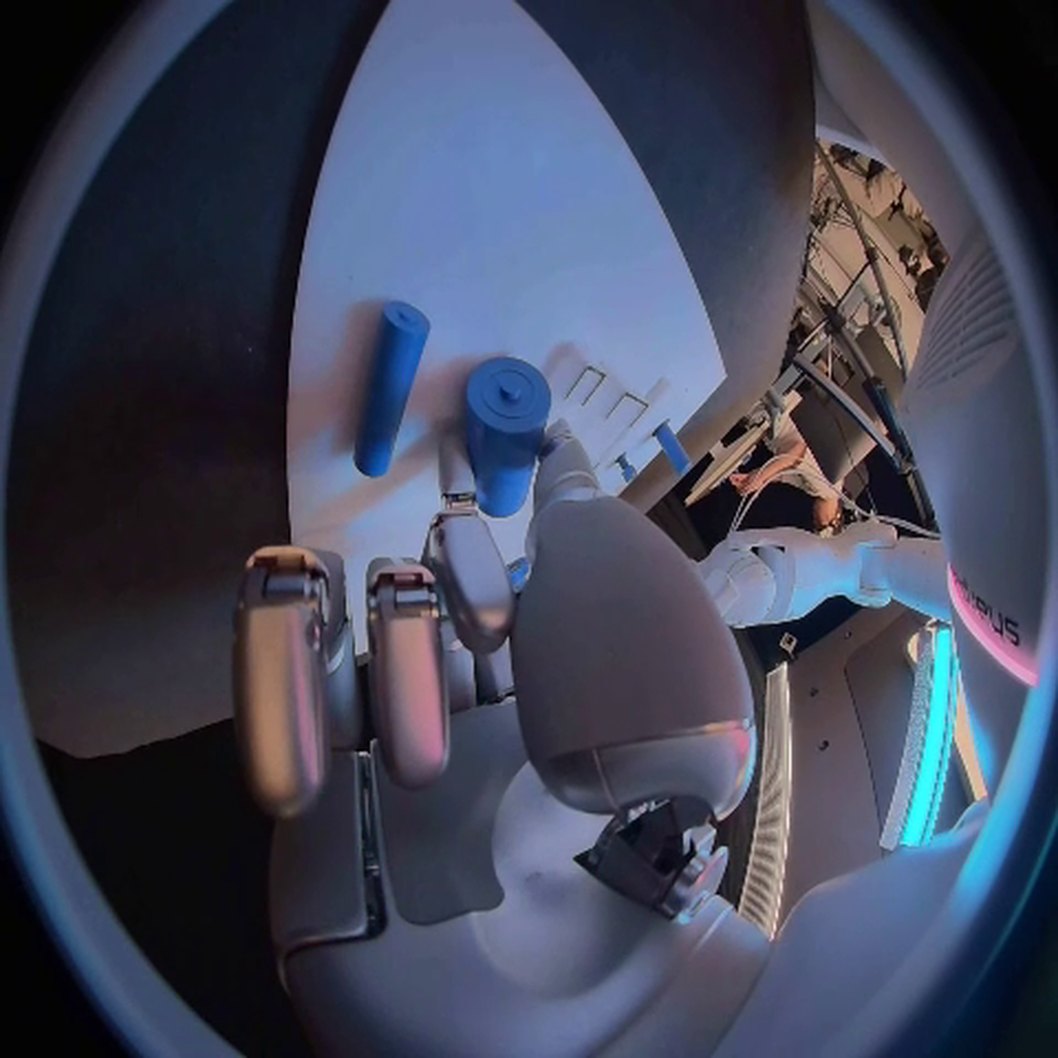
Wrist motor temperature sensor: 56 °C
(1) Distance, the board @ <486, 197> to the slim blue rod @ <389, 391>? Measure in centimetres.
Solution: 5.4 cm
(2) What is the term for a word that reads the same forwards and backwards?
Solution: Such a word is called a palindrome.
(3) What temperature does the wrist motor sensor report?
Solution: The wrist motor sensor reports a temperature of 56 °C.
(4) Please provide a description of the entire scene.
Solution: A metallic and grey robotic hand holds a blue cylinder above a pale work surface on which other blue pieces rest. Part of the robot's body and another arm are visible on the right, along with a glowing cyan light strip. A cluttered background with a partly visible person appears beyond the table.
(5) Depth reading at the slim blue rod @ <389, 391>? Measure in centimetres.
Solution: 8.0 cm
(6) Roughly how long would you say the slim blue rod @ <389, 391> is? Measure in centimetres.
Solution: 5.0 cm
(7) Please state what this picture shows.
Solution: The picture shows a robotic hand gripping a blue cylinder over a pale tabletop, seen through a wide-angle camera.
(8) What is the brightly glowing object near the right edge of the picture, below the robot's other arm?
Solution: It is a cyan light strip.
